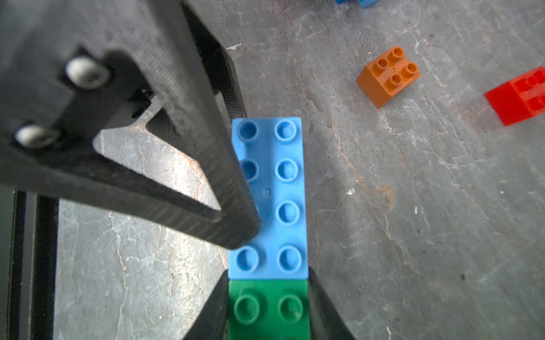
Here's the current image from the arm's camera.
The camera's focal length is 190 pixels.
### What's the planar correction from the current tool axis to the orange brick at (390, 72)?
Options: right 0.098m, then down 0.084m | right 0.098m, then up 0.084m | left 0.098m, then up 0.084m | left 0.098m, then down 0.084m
right 0.098m, then up 0.084m

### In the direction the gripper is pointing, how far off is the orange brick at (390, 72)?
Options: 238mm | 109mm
109mm

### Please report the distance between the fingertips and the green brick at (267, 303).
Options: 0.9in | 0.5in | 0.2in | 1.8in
0.9in

